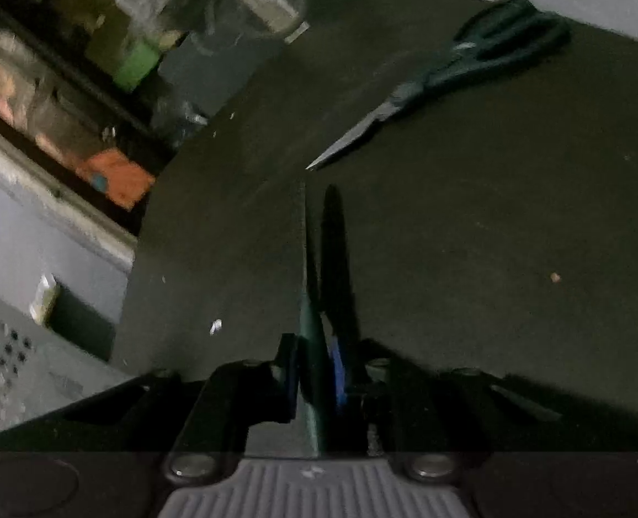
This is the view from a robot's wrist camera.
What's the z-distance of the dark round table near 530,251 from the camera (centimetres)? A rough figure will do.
15cm
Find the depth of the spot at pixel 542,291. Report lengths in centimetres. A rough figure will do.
14cm
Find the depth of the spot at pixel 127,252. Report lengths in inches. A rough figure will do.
42in
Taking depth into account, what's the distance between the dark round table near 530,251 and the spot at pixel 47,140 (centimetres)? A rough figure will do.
200cm
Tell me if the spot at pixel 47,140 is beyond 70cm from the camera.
Yes
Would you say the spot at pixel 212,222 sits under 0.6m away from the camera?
Yes
